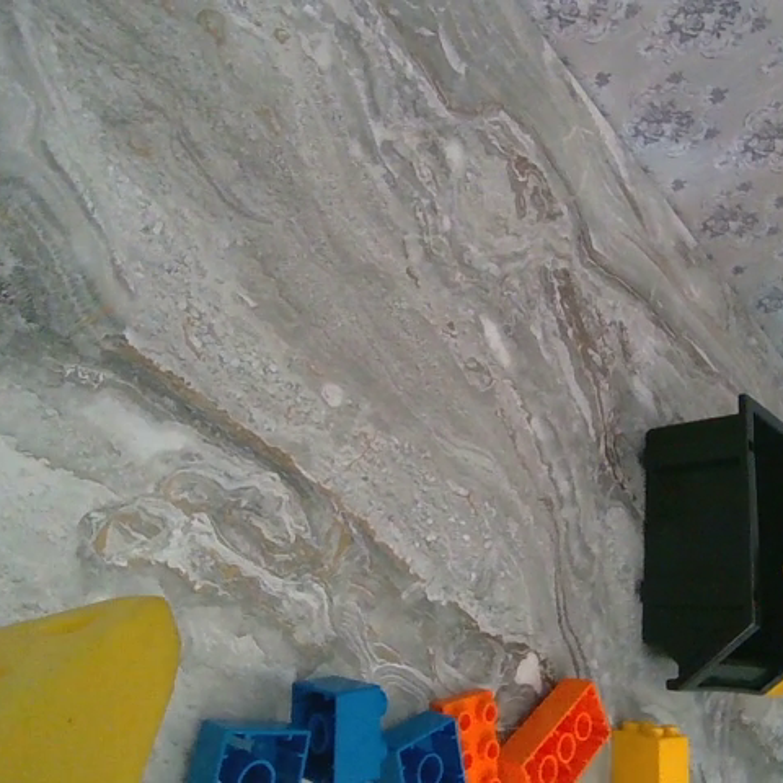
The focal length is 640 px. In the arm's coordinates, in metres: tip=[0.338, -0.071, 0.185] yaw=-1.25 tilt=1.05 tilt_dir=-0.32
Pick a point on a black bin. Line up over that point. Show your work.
Black bin: pixel (716, 553)
Where the gripper would land: (117, 617)
Error right in the image: about 0.313 m
Error up in the image: about 0.034 m
Image right, in the arm's axes = (cos(yaw), sin(yaw)) = (cos(-1.25), sin(-1.25)) = (0.315, -0.949)
Image up, in the arm's axes = (-sin(yaw), cos(yaw)) = (0.949, 0.315)
Move = error right * image right + error up * image up = 0.313 * (0.315, -0.949) + 0.034 * (0.949, 0.315) = (0.131, -0.286) m
Goal = tip + move = (0.338, -0.071) + (0.131, -0.286) = (0.469, -0.357) m
Distance to move = sqrt(0.131^2 + (-0.286)^2) = 0.315 m
Lined up to begin with (within 0.02 m)? 0.315 >= 0.02, so no
